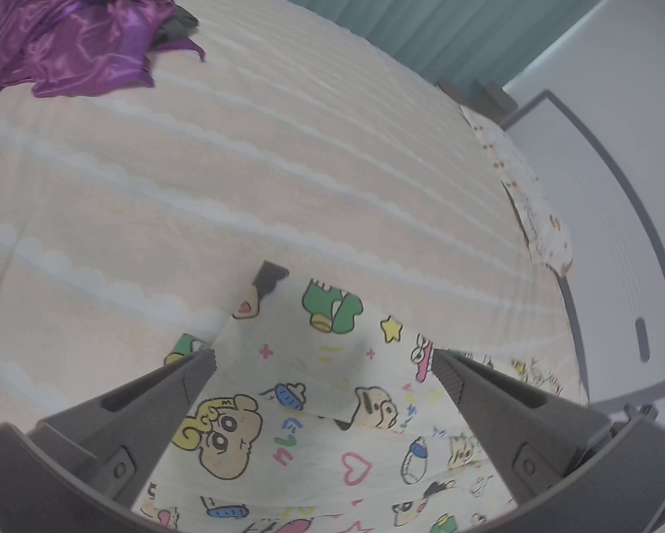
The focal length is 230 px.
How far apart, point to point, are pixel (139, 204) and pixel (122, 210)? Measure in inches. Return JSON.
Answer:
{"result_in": 0.5}
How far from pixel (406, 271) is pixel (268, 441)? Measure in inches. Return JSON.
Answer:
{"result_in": 7.5}
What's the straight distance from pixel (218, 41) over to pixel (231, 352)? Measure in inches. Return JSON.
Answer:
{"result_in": 17.0}
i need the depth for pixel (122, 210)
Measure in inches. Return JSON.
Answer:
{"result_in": 4.7}
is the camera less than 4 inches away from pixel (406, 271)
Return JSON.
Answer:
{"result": false}
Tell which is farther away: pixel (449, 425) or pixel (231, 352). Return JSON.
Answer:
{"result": "pixel (449, 425)"}
